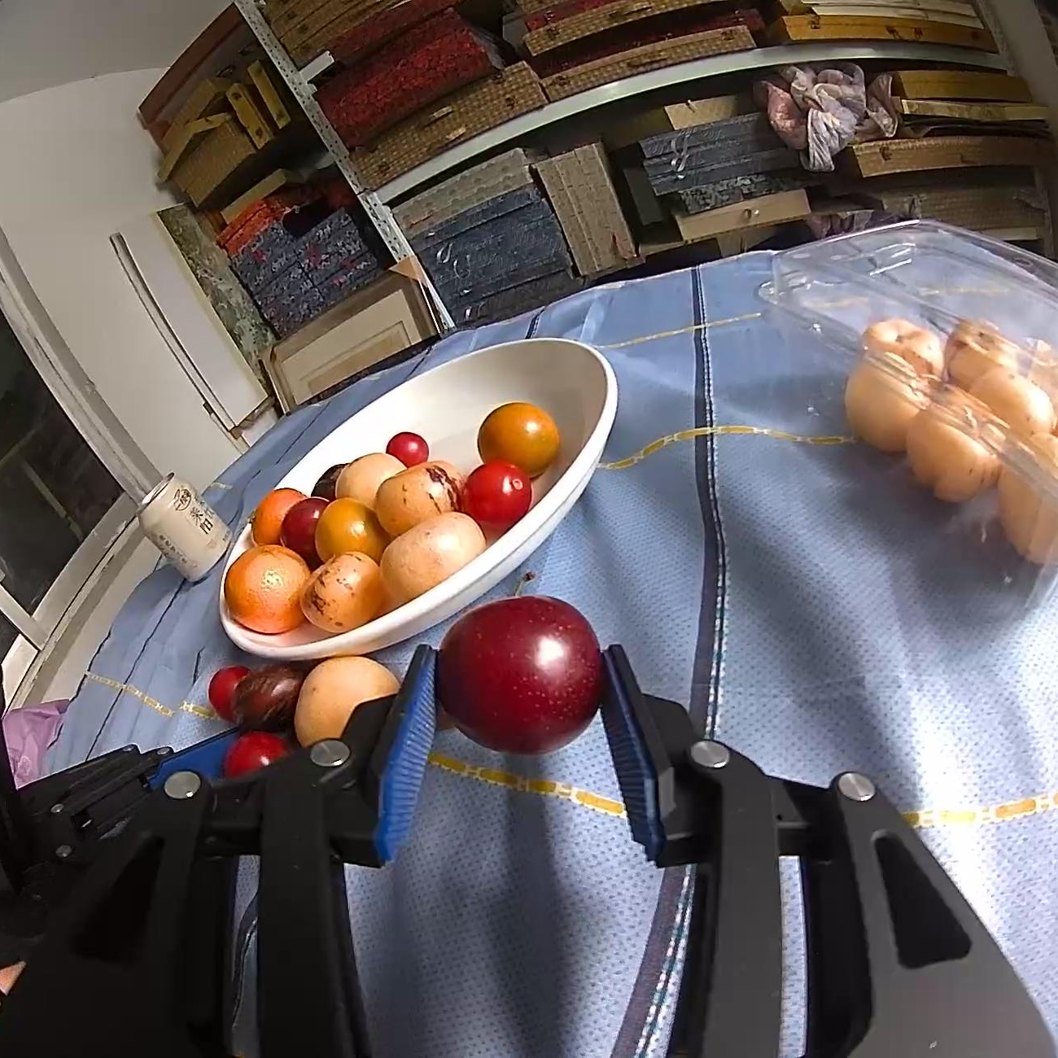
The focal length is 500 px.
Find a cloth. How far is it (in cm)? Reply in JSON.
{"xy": [851, 692], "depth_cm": 11.3}
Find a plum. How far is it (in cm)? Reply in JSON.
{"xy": [522, 672], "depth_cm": 10.2}
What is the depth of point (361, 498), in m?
0.261
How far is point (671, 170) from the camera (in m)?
0.918
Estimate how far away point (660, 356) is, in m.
0.307
